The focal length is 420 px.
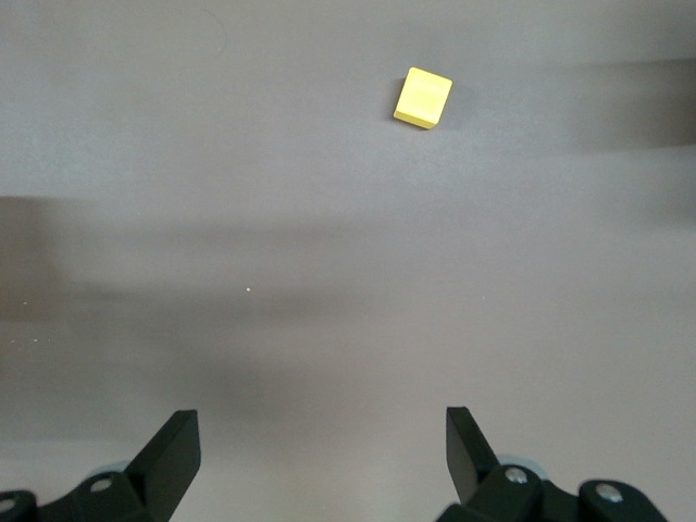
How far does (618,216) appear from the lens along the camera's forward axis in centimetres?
51.9

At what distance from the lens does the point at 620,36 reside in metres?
0.480

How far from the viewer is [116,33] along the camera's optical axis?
1.639ft

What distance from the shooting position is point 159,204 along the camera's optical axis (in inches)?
21.16

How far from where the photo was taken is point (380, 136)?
0.512 metres

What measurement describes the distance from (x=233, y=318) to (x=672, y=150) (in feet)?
1.925

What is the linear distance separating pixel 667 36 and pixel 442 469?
61.1 cm

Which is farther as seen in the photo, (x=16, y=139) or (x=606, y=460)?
(x=606, y=460)

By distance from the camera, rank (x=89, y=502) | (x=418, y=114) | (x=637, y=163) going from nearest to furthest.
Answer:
(x=89, y=502), (x=418, y=114), (x=637, y=163)

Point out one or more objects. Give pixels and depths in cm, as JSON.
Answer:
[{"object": "block", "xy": [422, 96], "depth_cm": 45.5}]

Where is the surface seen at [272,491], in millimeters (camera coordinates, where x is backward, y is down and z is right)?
(-611, 334, -115)

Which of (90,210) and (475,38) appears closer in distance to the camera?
(475,38)

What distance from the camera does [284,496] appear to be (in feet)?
2.008

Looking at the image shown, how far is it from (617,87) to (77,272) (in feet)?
2.350

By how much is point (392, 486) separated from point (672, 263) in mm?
480

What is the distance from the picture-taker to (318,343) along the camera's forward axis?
565 mm

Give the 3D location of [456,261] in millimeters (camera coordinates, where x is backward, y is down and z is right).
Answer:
(-538, -1, 135)

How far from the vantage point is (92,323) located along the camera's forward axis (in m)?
0.571
